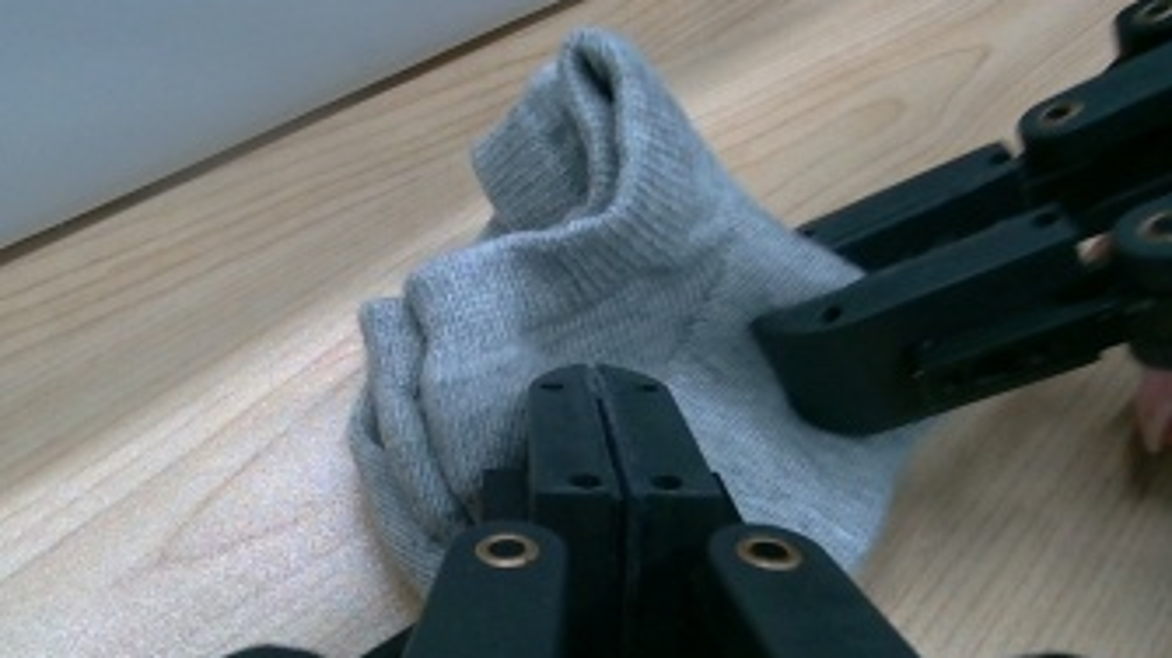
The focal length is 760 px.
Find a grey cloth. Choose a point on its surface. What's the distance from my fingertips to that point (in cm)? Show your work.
Where the fingertips would meet: at (582, 439), depth ≈ 11.4 cm
Grey cloth: at (624, 267), depth ≈ 9.3 cm
Forward = object depth − fingertip depth = 9.3 − 11.4 = -2.1 cm
Right of the fingertips ≈ 0.3 cm
Down from the fingertips ≈ -2.2 cm
Total distance = √(forward² + right² + down²) = √((-2.1)² + 0.3² + (-2.2)²) = 3.1 cm
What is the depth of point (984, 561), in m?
0.123
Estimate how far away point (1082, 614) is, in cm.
11.9
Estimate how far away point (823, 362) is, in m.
0.096
